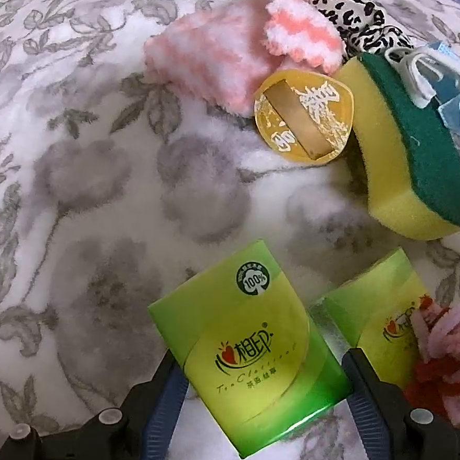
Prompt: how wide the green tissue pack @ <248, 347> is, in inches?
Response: The green tissue pack @ <248, 347>: about 1.8 in.

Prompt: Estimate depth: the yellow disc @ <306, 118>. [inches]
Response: Estimated at 5.5 in.

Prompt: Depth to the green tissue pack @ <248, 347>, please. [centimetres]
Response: I'd say 10.0 cm.

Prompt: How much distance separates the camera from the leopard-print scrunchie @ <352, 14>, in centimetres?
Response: 12.8 cm from the camera.

